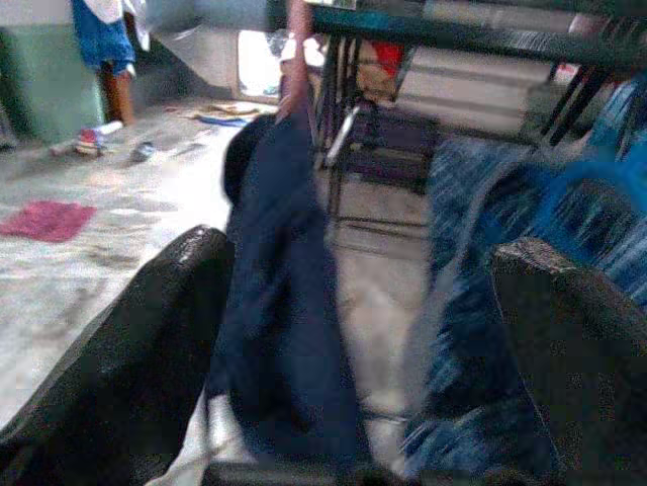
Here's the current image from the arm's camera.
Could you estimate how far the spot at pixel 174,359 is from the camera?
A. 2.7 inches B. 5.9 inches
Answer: A.
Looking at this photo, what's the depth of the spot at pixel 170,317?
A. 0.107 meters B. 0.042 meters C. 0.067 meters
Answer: C.
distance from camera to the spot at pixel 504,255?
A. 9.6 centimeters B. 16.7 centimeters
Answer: A.
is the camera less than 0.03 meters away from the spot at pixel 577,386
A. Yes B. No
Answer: B.
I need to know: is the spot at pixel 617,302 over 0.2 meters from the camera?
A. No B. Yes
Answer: A.
